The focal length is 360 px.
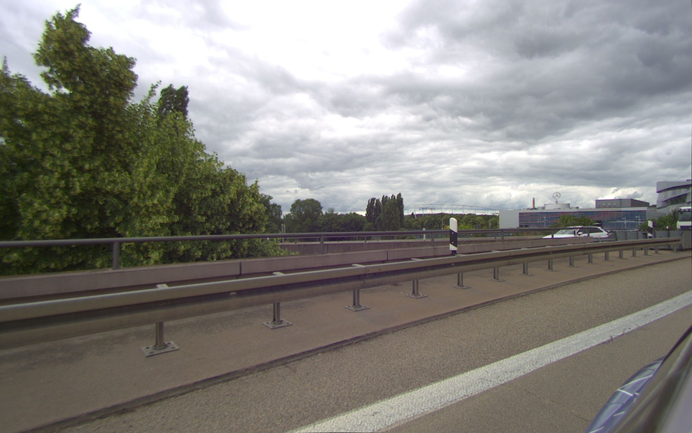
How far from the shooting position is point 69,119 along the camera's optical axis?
7.02 m

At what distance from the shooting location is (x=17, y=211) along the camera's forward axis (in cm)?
640

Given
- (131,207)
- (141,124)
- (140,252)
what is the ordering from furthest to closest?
(141,124), (131,207), (140,252)

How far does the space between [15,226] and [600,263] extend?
14065 millimetres

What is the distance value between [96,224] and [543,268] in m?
10.2

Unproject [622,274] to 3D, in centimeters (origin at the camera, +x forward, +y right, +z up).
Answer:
(903, 711, -151)

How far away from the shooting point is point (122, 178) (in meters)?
6.52

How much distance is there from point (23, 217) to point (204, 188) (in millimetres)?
3299

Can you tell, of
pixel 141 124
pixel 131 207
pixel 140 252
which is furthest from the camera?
pixel 141 124

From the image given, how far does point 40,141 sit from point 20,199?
1.04 metres

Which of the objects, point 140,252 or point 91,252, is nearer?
point 140,252

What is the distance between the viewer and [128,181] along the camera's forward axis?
6.55 meters

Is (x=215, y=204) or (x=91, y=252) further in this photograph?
(x=215, y=204)

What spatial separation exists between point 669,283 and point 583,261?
2.92m

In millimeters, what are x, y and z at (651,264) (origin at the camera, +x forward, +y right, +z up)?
(11119, 9640, -1549)

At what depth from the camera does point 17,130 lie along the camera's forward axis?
21.3 ft

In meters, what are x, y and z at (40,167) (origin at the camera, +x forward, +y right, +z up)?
(6.66, -5.60, 0.80)

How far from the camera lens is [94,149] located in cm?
737

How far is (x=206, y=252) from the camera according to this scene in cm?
774

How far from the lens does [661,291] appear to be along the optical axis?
7.10 m

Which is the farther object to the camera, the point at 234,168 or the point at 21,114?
the point at 234,168

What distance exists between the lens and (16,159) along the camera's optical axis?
23.3 feet

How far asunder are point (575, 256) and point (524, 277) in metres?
3.43
